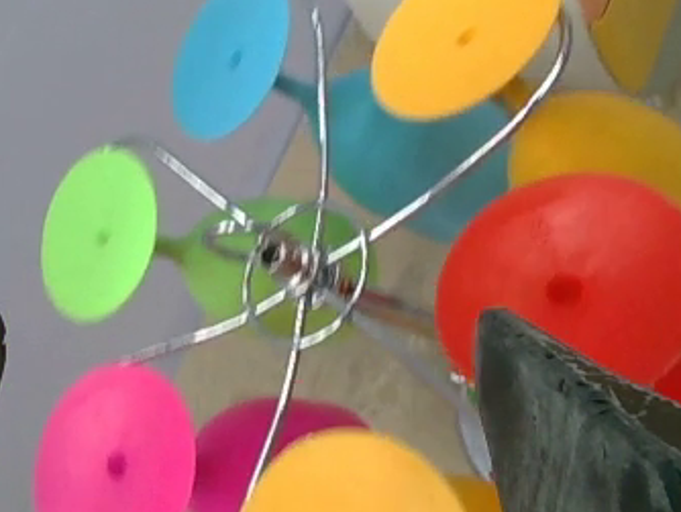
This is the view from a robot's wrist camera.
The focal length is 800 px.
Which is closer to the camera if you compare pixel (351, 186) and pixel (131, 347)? pixel (351, 186)
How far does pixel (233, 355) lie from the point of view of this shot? roughly 71.8 cm
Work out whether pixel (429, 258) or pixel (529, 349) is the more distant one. pixel (429, 258)
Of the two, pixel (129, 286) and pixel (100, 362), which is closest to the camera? pixel (129, 286)
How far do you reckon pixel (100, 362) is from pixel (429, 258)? roughly 30.1 cm
